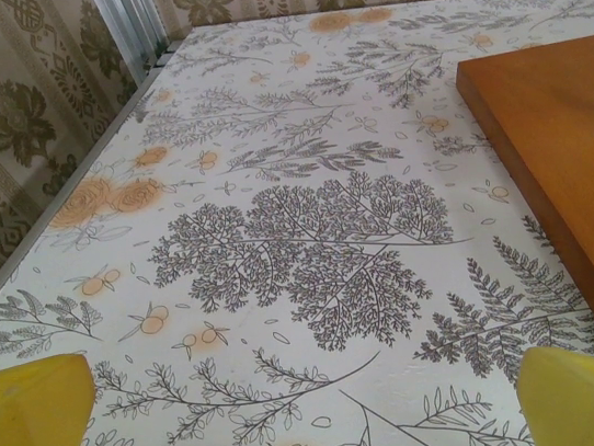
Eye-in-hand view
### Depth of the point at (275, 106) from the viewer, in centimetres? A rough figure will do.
31 centimetres.

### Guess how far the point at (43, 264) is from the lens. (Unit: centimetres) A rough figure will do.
24 centimetres.

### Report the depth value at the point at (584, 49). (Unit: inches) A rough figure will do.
10 inches.

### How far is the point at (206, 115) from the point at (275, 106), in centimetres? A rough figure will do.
5 centimetres.

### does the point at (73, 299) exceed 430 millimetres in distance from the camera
No.

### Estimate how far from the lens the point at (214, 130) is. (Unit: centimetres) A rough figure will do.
30 centimetres.

